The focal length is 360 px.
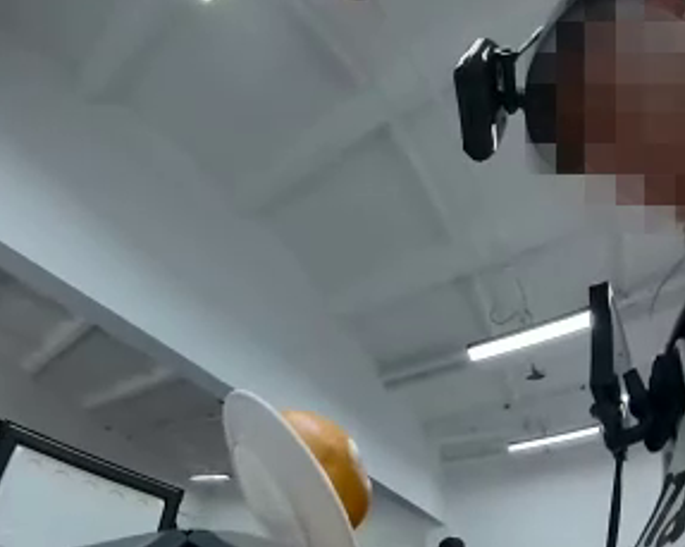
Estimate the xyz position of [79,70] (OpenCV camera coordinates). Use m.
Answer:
(-1.585, -1.502, 1.939)

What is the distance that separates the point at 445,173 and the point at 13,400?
5.379 metres

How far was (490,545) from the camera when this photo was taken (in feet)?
14.942

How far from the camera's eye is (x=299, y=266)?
3.427m

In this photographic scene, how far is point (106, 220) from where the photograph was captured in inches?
69.11

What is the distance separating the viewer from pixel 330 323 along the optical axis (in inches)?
142.99

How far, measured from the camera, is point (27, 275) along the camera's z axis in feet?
4.164

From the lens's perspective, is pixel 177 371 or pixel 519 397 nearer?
pixel 177 371

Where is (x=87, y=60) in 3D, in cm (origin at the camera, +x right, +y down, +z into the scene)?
(-150.5, -153.7, 191.7)

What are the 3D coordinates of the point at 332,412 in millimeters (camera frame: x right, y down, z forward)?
(-34, 1167, 3017)

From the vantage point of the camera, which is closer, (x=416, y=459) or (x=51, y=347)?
(x=51, y=347)

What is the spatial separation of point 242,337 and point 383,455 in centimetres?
226.2

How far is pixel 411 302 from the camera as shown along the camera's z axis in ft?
12.188

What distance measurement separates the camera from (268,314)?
2.755 meters

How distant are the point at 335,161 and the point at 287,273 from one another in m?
1.035

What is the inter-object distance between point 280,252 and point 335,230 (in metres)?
0.517

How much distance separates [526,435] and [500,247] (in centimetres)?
348.4

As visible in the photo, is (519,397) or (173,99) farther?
(519,397)

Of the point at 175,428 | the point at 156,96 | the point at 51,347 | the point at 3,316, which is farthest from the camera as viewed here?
the point at 175,428

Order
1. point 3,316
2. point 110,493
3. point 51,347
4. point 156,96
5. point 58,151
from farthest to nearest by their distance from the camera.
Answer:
point 51,347 > point 3,316 > point 156,96 > point 58,151 > point 110,493

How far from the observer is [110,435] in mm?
4151

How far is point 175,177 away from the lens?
8.012 feet

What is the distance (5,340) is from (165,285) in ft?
11.104
